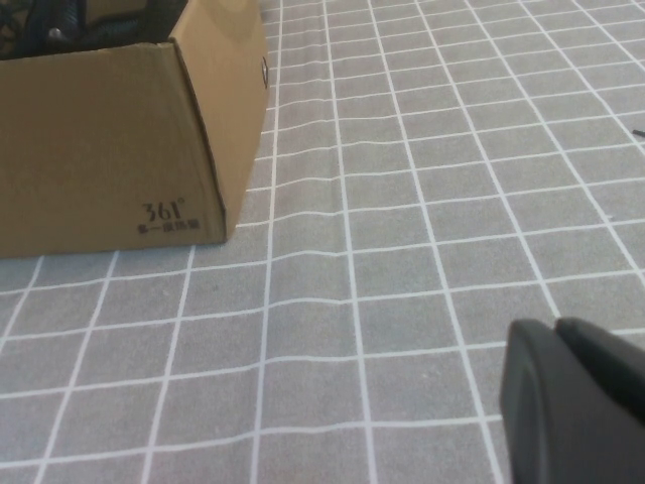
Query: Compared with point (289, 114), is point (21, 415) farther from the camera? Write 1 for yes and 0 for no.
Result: 0
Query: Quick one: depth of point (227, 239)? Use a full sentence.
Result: Measured from the camera, point (227, 239) is 375 millimetres away.
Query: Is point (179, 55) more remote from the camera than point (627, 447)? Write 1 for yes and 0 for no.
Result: 1
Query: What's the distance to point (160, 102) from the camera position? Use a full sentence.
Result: The scene depth at point (160, 102) is 311 millimetres.
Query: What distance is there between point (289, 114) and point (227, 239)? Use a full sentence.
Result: Point (289, 114) and point (227, 239) are 163 millimetres apart.
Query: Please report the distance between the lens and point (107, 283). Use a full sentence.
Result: Point (107, 283) has a depth from the camera of 359 millimetres.
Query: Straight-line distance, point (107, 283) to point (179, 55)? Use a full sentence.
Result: As the crow flies, point (107, 283) to point (179, 55) is 141 millimetres.
